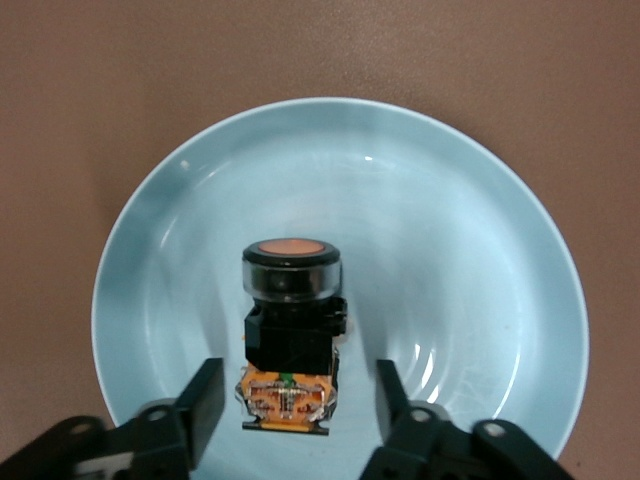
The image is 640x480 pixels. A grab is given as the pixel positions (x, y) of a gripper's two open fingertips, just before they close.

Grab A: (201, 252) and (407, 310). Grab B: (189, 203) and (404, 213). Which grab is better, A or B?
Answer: A

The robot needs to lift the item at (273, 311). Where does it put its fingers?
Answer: [[229, 319], [373, 341]]

